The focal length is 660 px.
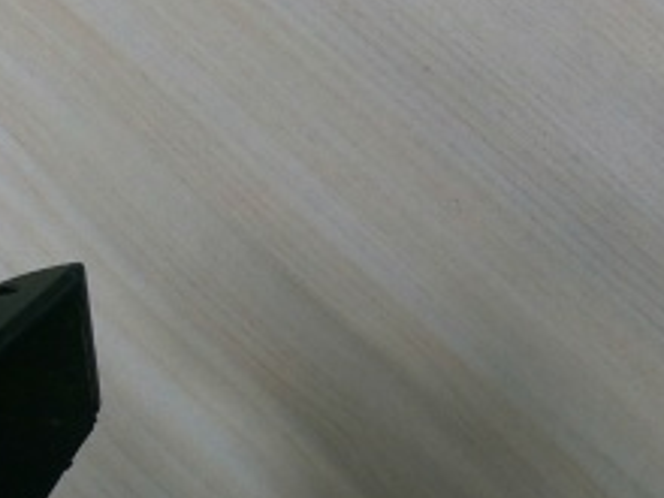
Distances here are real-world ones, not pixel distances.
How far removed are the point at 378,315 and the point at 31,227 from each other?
0.248 feet

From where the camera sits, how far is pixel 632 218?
13.4cm

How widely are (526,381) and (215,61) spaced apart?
9.3cm

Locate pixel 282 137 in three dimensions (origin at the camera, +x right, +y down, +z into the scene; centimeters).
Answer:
(-1.0, -2.3, 13.8)

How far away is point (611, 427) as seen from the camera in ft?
0.434

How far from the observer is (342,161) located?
0.450 feet

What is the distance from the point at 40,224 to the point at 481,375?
0.097 metres

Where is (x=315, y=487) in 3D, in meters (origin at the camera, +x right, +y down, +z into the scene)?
(-0.003, 0.049, 0.135)

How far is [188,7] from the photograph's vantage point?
0.140 m

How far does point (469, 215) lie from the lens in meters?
0.135

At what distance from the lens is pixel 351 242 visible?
0.448 ft

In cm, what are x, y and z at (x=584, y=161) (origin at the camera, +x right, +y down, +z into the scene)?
(5.2, -1.8, 13.5)

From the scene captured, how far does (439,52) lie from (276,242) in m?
0.052

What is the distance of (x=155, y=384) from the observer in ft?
0.451

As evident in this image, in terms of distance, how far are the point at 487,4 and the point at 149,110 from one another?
0.245 feet

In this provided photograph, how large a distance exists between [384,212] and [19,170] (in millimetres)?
78

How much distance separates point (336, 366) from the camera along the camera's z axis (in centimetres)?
13.6

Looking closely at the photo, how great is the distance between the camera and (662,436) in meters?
0.132
